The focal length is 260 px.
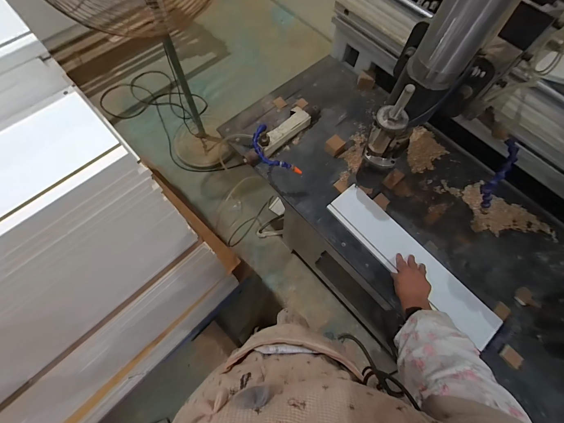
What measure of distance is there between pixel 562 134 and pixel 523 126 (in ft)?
0.256

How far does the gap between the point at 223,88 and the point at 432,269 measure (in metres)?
1.807

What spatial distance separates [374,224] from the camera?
77.6 centimetres

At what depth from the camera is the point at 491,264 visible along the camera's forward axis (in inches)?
28.73

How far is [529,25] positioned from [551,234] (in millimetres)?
609

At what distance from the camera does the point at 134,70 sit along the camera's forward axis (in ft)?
6.324

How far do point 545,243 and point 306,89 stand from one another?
0.888 meters

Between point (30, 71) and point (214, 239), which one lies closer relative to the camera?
point (30, 71)

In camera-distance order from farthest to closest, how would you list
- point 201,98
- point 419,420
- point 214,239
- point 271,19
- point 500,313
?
point 271,19, point 201,98, point 214,239, point 500,313, point 419,420

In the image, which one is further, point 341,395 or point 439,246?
point 439,246

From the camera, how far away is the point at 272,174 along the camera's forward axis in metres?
0.823

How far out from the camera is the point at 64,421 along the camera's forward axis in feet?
2.667

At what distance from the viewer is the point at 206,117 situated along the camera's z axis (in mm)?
1777

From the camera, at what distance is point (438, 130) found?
90.6cm

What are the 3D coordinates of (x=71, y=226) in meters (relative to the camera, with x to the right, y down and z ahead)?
(-0.228, 0.016, 0.285)

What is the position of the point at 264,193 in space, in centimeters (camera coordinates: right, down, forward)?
(-10.5, -10.5, 155.3)

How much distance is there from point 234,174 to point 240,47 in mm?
1116

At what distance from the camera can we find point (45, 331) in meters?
0.409

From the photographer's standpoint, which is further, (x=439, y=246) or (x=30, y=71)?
(x=439, y=246)

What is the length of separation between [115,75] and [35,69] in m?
2.103

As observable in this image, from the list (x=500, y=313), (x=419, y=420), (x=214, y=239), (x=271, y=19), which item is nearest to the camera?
(x=419, y=420)

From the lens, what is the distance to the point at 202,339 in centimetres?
131.7

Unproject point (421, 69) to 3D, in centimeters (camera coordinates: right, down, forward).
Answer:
(22.8, -23.2, 43.1)
